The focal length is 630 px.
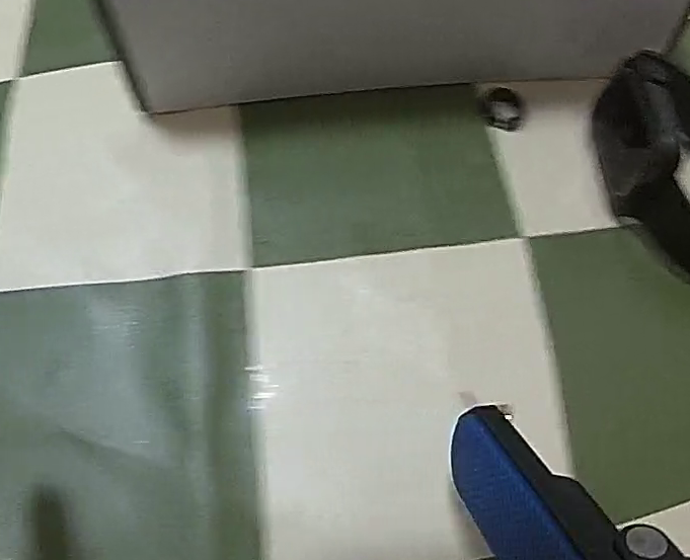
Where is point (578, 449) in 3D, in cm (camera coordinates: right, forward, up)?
(5.9, 14.3, -4.2)

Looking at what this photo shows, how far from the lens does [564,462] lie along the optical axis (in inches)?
5.59

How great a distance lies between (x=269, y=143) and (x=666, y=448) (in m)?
0.138

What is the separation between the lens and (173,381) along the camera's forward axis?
145 mm

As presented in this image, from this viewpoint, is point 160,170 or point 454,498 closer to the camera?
point 454,498

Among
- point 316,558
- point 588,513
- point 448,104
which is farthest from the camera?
point 448,104

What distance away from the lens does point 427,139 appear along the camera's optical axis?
0.568ft

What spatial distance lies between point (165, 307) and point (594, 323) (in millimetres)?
111

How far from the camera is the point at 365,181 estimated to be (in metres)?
0.167

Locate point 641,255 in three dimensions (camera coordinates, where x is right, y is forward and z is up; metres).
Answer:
(0.086, 0.163, 0.005)

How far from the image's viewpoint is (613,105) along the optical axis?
161 millimetres

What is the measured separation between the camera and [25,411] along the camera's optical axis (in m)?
0.138

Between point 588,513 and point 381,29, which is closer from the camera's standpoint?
point 588,513

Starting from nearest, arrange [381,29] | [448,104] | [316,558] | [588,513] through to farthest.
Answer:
1. [588,513]
2. [316,558]
3. [381,29]
4. [448,104]

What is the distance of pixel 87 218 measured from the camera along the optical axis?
159mm

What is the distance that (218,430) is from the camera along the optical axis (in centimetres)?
14.1

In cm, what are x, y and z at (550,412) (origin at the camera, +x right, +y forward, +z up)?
(5.2, 14.6, -3.3)

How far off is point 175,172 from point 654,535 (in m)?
0.145

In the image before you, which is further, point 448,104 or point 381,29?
point 448,104

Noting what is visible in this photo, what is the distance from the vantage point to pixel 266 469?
0.454 feet

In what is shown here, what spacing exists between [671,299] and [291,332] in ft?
0.349

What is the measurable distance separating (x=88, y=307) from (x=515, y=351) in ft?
0.357

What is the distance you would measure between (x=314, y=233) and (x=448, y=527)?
0.081 m
